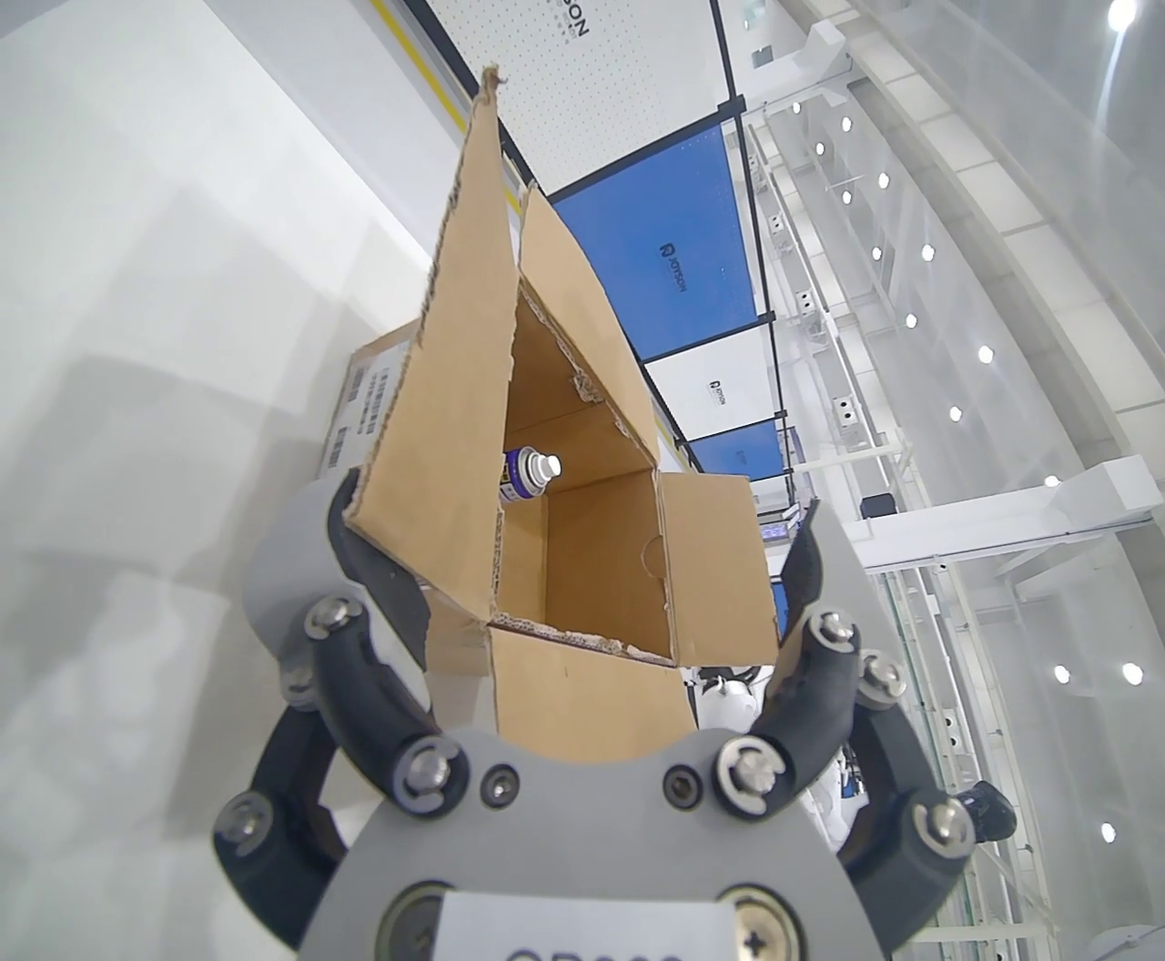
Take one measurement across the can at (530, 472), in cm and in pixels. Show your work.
Actual size ≈ 5.0 cm
Endpoints: (530, 446), (530, 499)
Size in the image = 499 − 446 = 53 px
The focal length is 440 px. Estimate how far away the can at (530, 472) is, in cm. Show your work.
Distance = focal length × actual size ÷ size in the image = 440 × 5.0 ÷ 53 = 41.5 cm
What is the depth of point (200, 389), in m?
0.246
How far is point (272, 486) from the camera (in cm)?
27.4
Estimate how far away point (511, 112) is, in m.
1.898
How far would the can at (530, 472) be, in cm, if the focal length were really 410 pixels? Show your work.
Distance = focal length × actual size ÷ size in the image = 410 × 5.0 ÷ 53 = 38.7 cm
